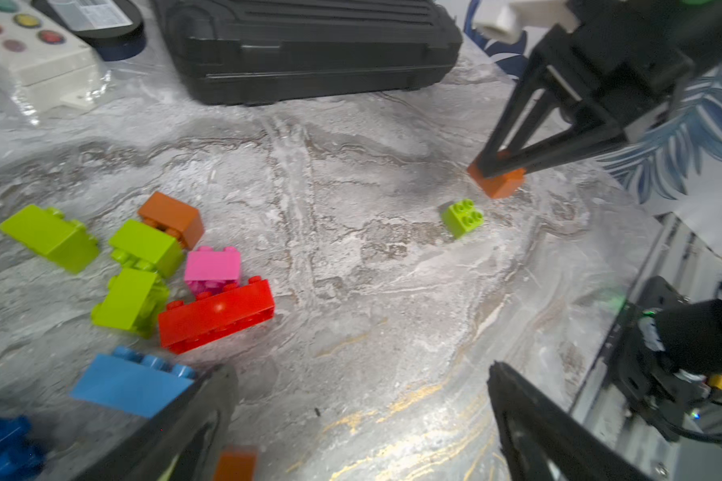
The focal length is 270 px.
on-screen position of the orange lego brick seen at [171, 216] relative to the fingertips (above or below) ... Above
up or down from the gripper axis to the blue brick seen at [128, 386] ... Down
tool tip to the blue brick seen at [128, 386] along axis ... 2.7 cm
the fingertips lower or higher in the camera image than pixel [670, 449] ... Higher
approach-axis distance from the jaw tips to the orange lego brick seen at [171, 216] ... 10.7 cm
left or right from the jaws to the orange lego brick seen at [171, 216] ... Left
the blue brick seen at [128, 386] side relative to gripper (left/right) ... Left
